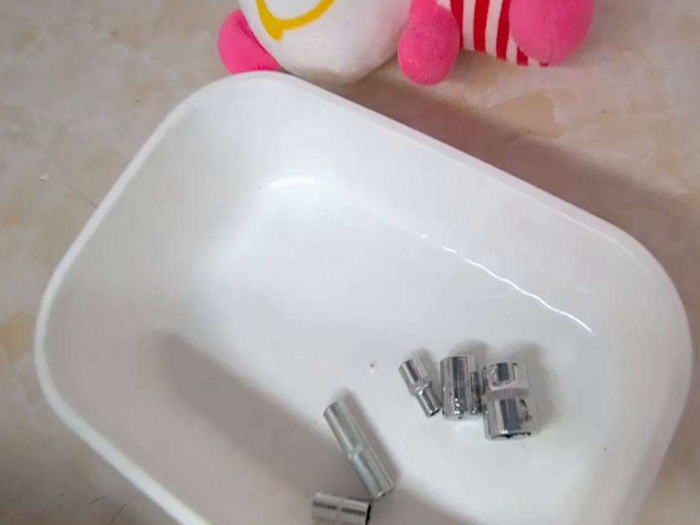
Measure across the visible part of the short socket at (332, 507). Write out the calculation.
True size: about 2.8 cm
Opposite edges: (312, 504), (371, 514)
Size in pixels = sqrt((371 - 312)^2 + (514 - 504)^2) = 60 px
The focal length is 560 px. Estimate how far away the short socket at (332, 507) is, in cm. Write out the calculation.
Distance = focal length * true size / size in pixels = 560 * 2.8 / 60 = 26.1 cm
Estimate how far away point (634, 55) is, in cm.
30.1
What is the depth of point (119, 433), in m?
0.225
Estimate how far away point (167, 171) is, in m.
0.262
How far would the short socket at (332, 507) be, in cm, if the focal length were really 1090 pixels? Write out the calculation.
Distance = focal length * true size / size in pixels = 1090 * 2.8 / 60 = 50.9 cm
